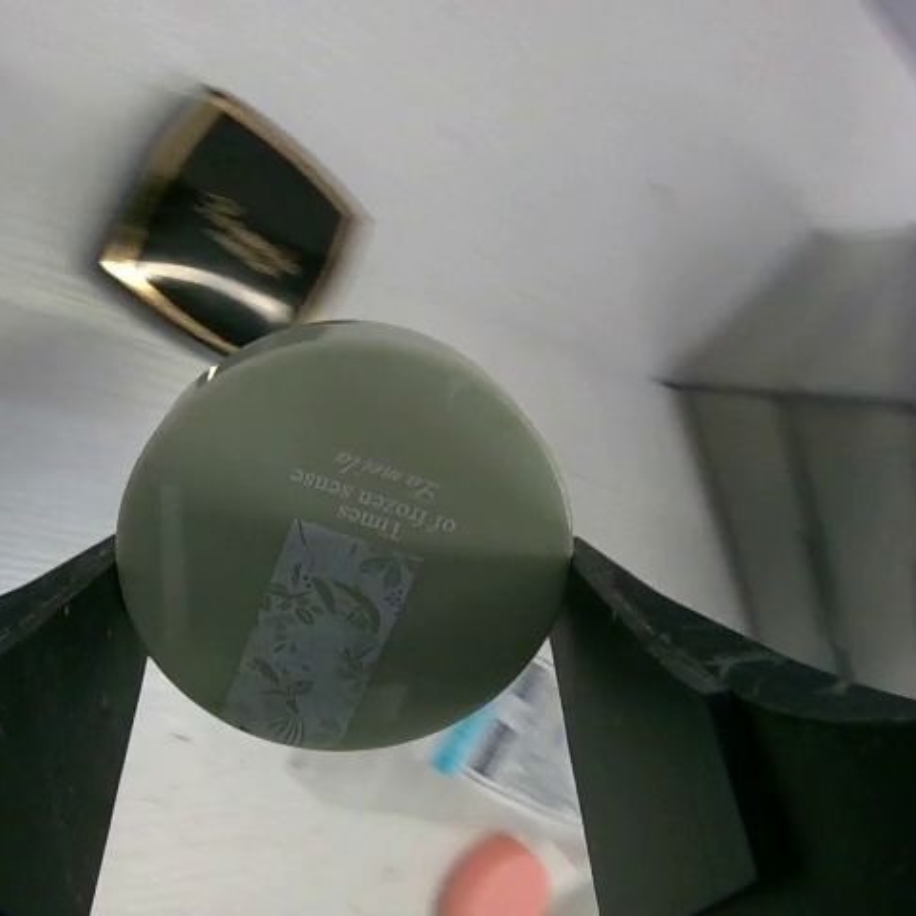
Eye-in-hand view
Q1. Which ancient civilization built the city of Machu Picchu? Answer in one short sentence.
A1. The Inca built Machu Picchu.

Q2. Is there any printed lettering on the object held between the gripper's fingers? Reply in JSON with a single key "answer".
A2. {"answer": "yes"}

Q3. Ranking the black gold-rimmed compact at (228,218) and the round olive-green case at (346,535) by distance from the camera, which comes out farther?
A3. the black gold-rimmed compact

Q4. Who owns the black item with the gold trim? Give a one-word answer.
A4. Unknown

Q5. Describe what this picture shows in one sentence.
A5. A gripper with two dark fingers holds a round green case above a white surface, with a black and gold case, a pinkish rounded object and a blurry packet nearby.

Q6. Across, is the black gold-rimmed compact at (228,218) bigger than 0.03 metres? True or false?
A6. true

